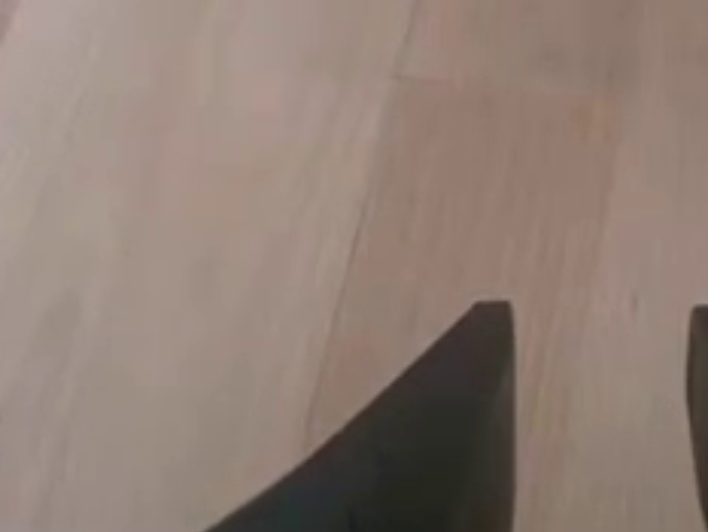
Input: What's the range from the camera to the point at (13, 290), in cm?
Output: Approximately 21.4 centimeters.
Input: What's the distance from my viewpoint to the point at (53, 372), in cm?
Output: About 20.6 centimeters.
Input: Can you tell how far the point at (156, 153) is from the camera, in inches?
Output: I'd say 8.3 inches.
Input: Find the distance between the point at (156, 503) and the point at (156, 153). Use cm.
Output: approx 7.0 centimeters
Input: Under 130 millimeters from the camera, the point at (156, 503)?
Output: no
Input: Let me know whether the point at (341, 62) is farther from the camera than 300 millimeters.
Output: no
